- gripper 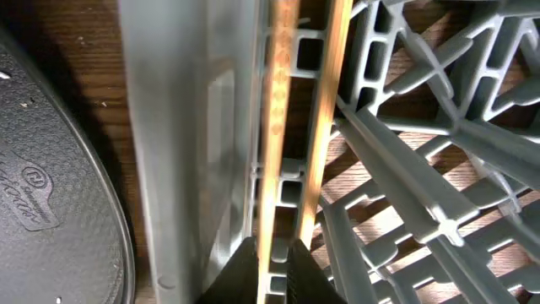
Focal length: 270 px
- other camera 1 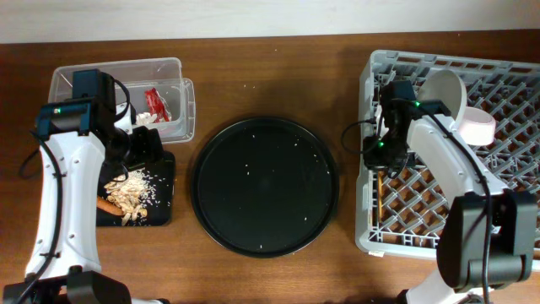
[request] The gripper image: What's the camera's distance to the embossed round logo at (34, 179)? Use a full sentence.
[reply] From the lens, the embossed round logo at (34, 179) is about 165 mm away.
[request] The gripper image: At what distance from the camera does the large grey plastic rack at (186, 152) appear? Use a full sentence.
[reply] From where the picture was taken, the large grey plastic rack at (186, 152) is about 46 mm away.
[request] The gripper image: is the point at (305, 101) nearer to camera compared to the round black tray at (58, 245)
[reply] Yes.
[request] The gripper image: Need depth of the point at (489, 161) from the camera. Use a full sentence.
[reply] From the lens, the point at (489, 161) is about 106 mm away.
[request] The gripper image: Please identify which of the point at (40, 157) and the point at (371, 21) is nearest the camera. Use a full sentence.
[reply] Of the point at (40, 157) and the point at (371, 21), the shallower in depth is the point at (371, 21).
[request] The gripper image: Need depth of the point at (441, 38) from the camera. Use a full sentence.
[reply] Measured from the camera, the point at (441, 38) is 125 mm away.
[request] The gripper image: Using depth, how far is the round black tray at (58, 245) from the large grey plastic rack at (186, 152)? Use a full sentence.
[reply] The distance separating the round black tray at (58, 245) and the large grey plastic rack at (186, 152) is roughly 202 mm.
